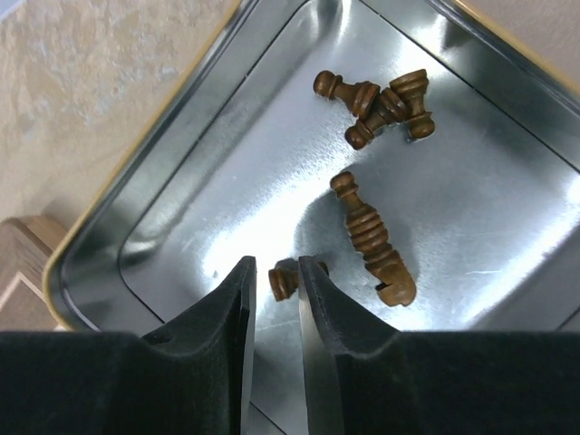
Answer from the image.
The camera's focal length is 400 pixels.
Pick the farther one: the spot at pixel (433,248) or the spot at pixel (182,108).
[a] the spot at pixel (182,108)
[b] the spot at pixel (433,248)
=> [b]
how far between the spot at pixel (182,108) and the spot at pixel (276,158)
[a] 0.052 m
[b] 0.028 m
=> [a]
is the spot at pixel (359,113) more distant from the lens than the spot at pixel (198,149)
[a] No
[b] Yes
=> [a]
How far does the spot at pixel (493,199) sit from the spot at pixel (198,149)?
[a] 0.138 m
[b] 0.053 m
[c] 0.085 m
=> [a]
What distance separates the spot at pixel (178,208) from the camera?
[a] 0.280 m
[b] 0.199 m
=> [b]
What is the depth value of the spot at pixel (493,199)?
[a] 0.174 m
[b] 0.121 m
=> [a]
